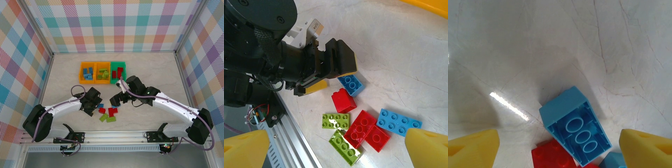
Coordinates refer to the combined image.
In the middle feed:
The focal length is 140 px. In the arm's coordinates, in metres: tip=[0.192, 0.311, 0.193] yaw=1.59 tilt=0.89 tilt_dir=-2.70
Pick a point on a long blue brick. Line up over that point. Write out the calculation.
Long blue brick: at (399, 122)
Where the gripper would land: (380, 132)
Gap right in the image ≈ 0.030 m
Gap up in the image ≈ 0.016 m
Image right, in the arm's axes = (cos(yaw), sin(yaw)) = (cos(1.59), sin(1.59)) = (-0.019, 1.000)
Image up, in the arm's axes = (-sin(yaw), cos(yaw)) = (-1.000, -0.019)
Move = gap right * image right + gap up * image up = 0.030 * (-0.019, 1.000) + 0.016 * (-1.000, -0.019) = (-0.017, 0.030) m
New position = tip + move = (0.192, 0.311) + (-0.017, 0.030) = (0.175, 0.341) m
Length of the move = sqrt((-0.017)^2 + 0.030^2) = 0.034 m
Lined up before moving (within 0.02 m)? 0.034 >= 0.02, so no
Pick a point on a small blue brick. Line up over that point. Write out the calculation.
Small blue brick: at (350, 85)
Where the gripper would land: (380, 132)
Gap right in the image ≈ -0.049 m
Gap up in the image ≈ 0.092 m
Image right, in the arm's axes = (cos(yaw), sin(yaw)) = (cos(1.59), sin(1.59)) = (-0.019, 1.000)
Image up, in the arm's axes = (-sin(yaw), cos(yaw)) = (-1.000, -0.019)
Move = gap right * image right + gap up * image up = -0.049 * (-0.019, 1.000) + 0.092 * (-1.000, -0.019) = (-0.091, -0.051) m
New position = tip + move = (0.192, 0.311) + (-0.091, -0.051) = (0.101, 0.260) m
Length of the move = sqrt((-0.091)^2 + (-0.051)^2) = 0.104 m
Lined up before moving (within 0.02 m)? 0.104 >= 0.02, so no
